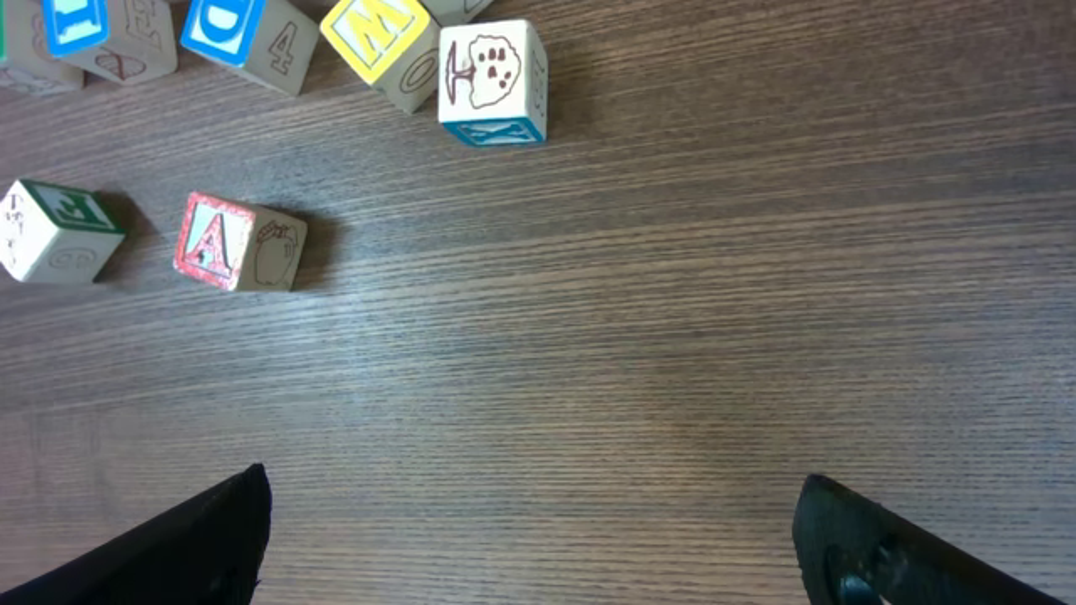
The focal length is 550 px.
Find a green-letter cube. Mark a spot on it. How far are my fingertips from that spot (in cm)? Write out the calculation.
Where the fingertips would meet: pixel (531, 501), depth ~ 9.5 cm
Green-letter cube: pixel (49, 227), depth ~ 21.1 cm
Forward = object depth - fingertip depth = 21.1 - 9.5 = 11.6 cm
Right of the fingertips ~ -18.9 cm
Down from the fingertips ~ -6.4 cm
Total distance = sqrt(forward**2 + right**2 + down**2) = sqrt(11.6**2 + (-18.9)**2 + (-6.4)**2) = 23.1 cm
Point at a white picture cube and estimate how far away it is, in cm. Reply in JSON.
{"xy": [490, 76], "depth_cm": 16.9}
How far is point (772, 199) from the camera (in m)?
0.18
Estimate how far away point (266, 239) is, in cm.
19.8
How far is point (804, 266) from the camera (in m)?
0.18
